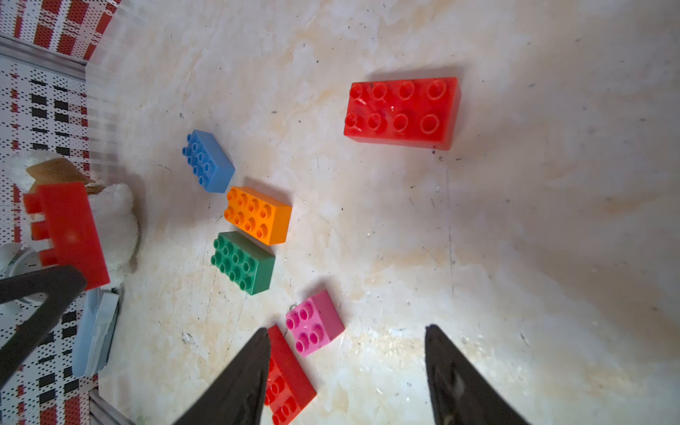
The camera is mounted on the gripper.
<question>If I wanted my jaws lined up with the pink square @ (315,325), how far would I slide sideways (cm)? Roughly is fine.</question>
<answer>Left 2 cm.</answer>
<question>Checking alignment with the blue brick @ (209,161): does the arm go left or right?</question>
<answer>Left.</answer>
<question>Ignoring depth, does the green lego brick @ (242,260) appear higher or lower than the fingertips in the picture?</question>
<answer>Higher.</answer>
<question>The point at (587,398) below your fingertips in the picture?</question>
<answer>Yes.</answer>
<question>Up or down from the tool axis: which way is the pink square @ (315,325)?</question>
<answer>Down.</answer>
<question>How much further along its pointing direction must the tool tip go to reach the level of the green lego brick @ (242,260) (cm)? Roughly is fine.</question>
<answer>11 cm.</answer>
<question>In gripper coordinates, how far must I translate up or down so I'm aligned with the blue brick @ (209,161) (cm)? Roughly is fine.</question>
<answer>Up 2 cm.</answer>
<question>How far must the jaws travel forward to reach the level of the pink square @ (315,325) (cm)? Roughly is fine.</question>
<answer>6 cm.</answer>
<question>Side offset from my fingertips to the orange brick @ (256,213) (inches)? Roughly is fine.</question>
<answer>Left 3 in.</answer>
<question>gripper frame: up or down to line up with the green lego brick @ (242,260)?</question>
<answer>Down.</answer>
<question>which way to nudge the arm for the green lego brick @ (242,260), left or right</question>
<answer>Left.</answer>
